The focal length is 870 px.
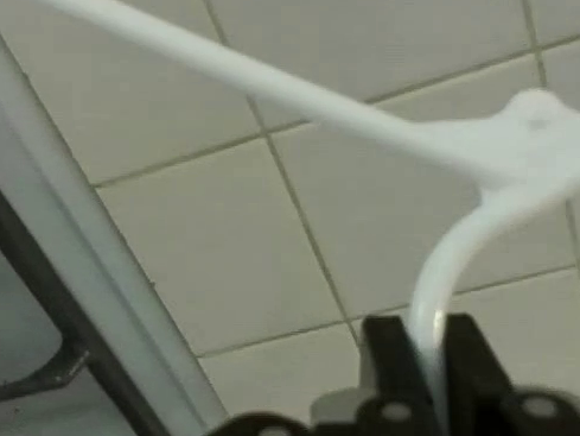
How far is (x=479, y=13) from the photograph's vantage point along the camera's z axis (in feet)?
1.086

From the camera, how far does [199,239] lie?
400mm

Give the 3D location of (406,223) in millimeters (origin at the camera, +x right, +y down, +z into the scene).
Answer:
(52, 3, 392)

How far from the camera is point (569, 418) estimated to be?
12.6 centimetres

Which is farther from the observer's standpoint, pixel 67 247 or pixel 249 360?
pixel 249 360

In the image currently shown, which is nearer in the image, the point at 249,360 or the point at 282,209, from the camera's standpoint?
the point at 282,209

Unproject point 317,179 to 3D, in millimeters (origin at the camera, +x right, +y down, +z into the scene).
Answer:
(12, -16, 378)

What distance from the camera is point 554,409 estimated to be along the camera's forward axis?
0.127m

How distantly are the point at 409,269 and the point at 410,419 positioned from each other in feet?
0.937

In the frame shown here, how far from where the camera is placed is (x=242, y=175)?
37.8 cm

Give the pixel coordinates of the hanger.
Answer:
(533, 143)

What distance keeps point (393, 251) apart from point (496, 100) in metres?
0.086

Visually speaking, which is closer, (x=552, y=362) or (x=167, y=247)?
(x=167, y=247)

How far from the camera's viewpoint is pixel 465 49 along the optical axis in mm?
340

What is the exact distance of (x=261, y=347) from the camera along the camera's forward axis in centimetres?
44.3

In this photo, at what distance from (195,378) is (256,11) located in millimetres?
212

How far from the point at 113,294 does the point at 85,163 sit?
0.081 metres

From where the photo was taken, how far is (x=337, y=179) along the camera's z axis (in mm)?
378
